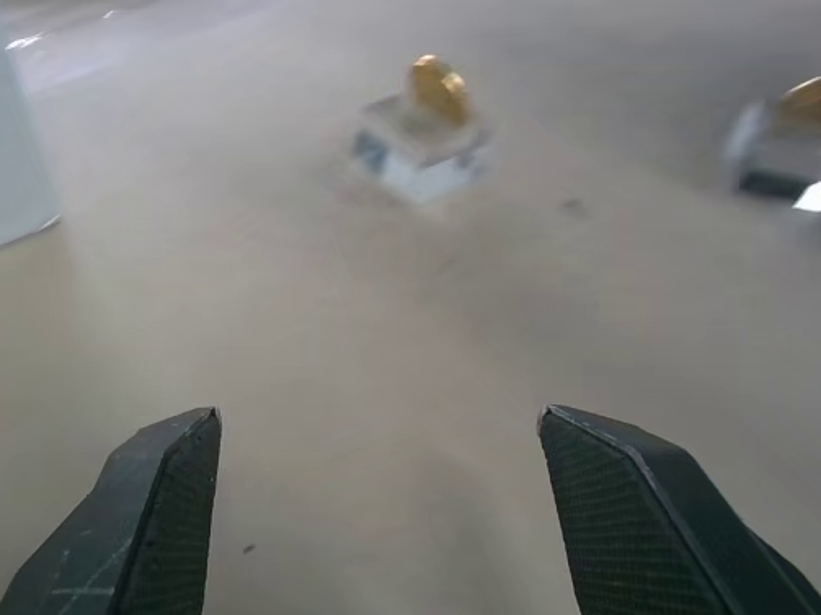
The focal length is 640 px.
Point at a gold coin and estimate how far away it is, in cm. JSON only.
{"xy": [439, 88], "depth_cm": 19.4}
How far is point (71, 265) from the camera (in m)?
0.169
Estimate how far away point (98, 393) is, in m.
0.143
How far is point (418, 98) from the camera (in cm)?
20.0
